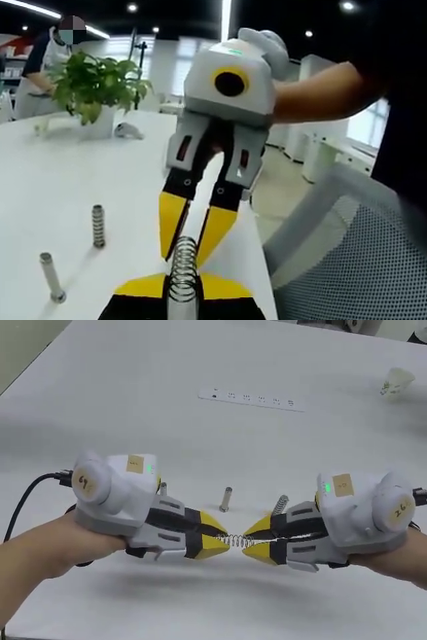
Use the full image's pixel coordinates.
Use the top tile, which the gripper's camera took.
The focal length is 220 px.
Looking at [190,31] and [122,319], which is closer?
[122,319]

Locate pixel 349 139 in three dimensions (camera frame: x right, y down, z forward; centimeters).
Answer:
(279.4, -45.7, 382.9)

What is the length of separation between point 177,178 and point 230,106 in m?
0.072

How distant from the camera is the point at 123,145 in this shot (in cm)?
68.5

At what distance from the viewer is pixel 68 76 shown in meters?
0.607

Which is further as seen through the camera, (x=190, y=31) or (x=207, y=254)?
(x=190, y=31)

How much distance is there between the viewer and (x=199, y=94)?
17.1 centimetres

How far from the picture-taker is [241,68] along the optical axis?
14.9 cm

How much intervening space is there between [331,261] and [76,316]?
0.281 m

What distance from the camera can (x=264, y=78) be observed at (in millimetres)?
155

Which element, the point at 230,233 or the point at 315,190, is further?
the point at 230,233

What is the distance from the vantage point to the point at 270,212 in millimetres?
2200

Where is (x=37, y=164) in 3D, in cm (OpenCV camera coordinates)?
(-42.7, 0.3, 40.6)

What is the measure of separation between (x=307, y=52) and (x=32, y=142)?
534.0cm

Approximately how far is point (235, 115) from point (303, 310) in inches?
9.16

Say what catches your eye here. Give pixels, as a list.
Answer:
- mesh chair (376, 298)

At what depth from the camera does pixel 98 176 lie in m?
0.423

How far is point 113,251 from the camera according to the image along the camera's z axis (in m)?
0.229
